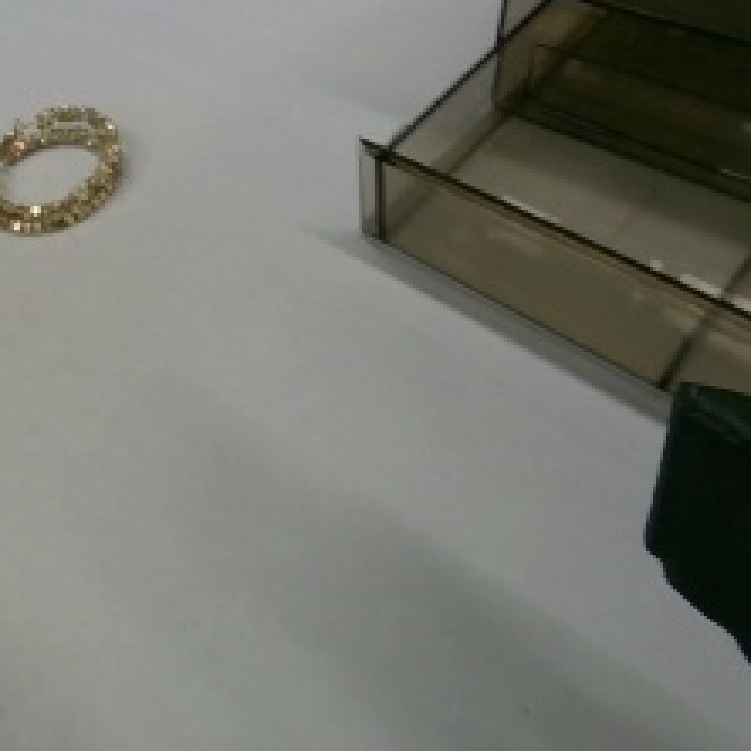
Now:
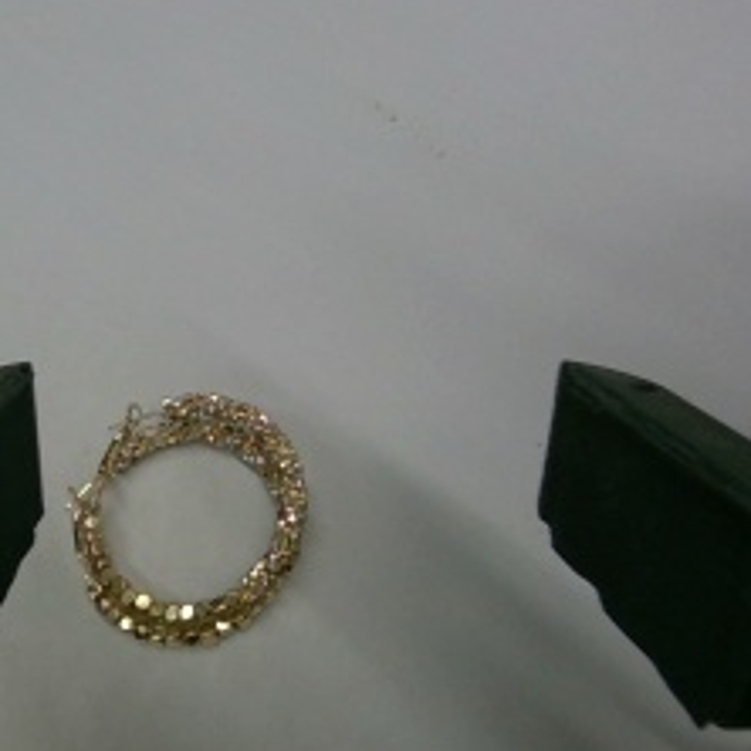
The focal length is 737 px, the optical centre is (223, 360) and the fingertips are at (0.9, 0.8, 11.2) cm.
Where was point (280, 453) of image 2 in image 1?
[106, 129]
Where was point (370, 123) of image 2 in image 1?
out of view
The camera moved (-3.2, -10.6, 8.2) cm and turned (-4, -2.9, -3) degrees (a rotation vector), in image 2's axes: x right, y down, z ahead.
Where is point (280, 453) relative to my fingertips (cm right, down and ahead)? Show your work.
Same point in image 1: (106, 129)
Lens distortion: small
Corrected for the turn = (106, 129) rotated by (4, 2.9, 3) degrees = (155, 68)
Parallax in y = 68 - 453 = -385 px
Pixels from centre = 68 - 360 = -292 px
Depth = (focal length * move down - pixels from centre * move ahead) / parallax = (737 * (-10.6) - (-292) * 8.2) / (-385) = (-7812.2 - (-2394.4)) / (-385) = -5417.8 / (-385) = 14.1 cm
Right of the camera = (x - centre x) * depth / focal length = (280 - 223) * 14.1 / 737 = 1.1 cm
Down from the camera = (y - centre y) * depth / focal length = (453 - 360) * 14.1 / 737 = 1.8 cm
Offset = (right, down, depth) - fingertips = (1.1, 1.8, 14.1) - (0.9, 0.8, 11.2) = (0.2, 1.0, 2.9) cm
Is that point where the fingertips would close? no
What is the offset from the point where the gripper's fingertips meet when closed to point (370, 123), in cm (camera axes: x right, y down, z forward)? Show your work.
Same point in image 1: out of view, so can't triangulate
Depth ~ 19.4 cm
Right of the camera = (x - centre x) * depth / focal length = (370 - 223) * 19.4 / 737 = 3.9 cm
Down from the camera = (y - centre y) * depth / focal length = (123 - 360) * 19.4 / 737 = -6.2 cm
Offset = (right, down, depth) - fingertips = (3.9, -6.2, 19.4) - (0.9, 0.8, 11.2) = (3.0, -7.0, 8.2) cm
Is that point where the fingertips would close? no
